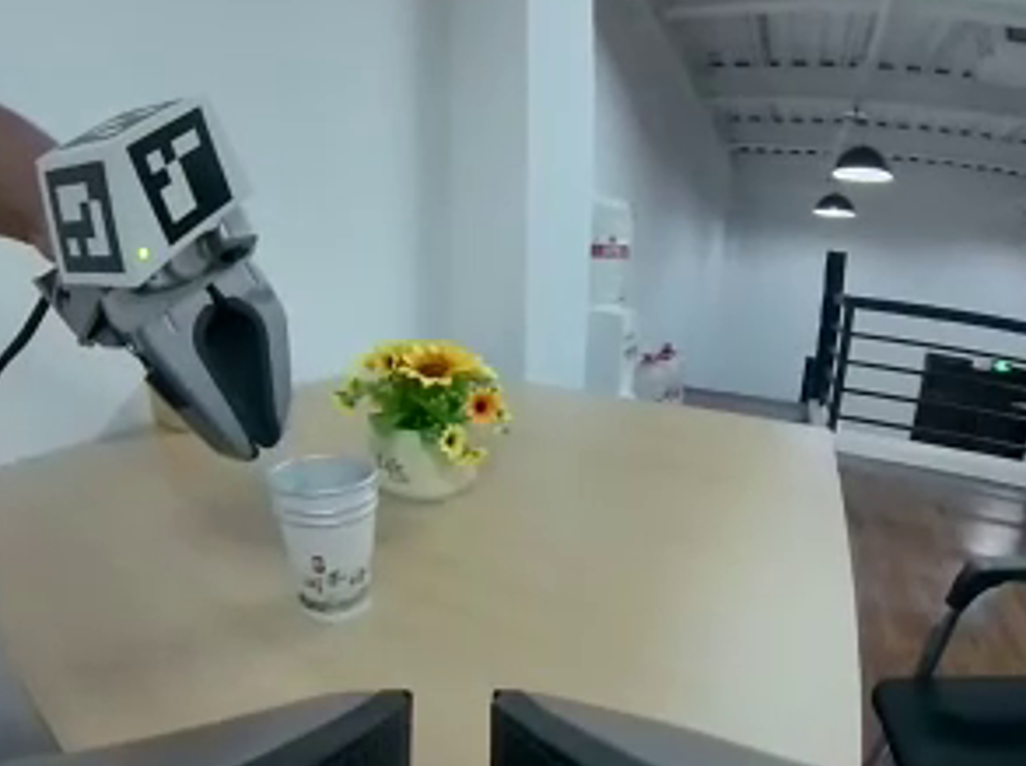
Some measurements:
Query: Is the breadth of the cup located at (327, 529) smaller than 3 inches?
Result: yes
Query: The cup located at (327, 529) — how long is it? No need to be exact.
Result: 4 inches
Query: Could you estimate how far the cup located at (327, 529) is from the camera? No need to be exact.
Result: 13 inches
